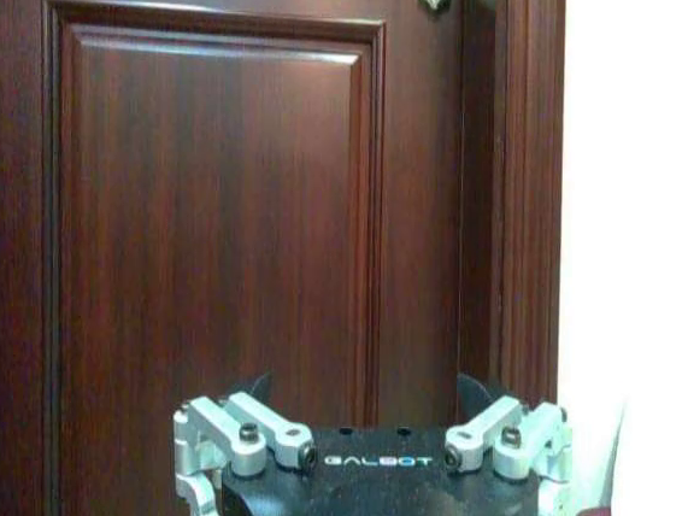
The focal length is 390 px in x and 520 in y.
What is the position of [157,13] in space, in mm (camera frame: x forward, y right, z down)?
(495, -239, -234)

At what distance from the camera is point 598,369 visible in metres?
0.477

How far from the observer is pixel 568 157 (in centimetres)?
46.7

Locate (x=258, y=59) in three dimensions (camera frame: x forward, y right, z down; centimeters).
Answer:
(51.6, -11.3, -19.8)

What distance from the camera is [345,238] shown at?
53.9 cm

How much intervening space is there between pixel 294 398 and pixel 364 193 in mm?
234

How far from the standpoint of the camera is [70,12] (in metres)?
0.485

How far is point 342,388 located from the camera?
0.548 metres

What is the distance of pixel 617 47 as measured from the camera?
46.7 centimetres

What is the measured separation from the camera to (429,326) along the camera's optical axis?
1.815ft

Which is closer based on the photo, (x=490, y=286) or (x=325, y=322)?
(x=490, y=286)

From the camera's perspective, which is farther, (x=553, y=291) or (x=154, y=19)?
(x=154, y=19)

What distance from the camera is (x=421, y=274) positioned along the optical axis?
0.550 metres

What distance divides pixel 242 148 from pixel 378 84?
0.196 m

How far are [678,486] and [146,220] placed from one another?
0.726 meters

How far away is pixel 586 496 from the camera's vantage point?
47.9 cm

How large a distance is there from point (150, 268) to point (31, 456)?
0.760ft

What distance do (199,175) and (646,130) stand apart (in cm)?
56.6

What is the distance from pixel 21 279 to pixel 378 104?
49.0 centimetres

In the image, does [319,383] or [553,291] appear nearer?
[553,291]

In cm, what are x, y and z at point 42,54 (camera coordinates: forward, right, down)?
(48.3, -37.5, -19.0)
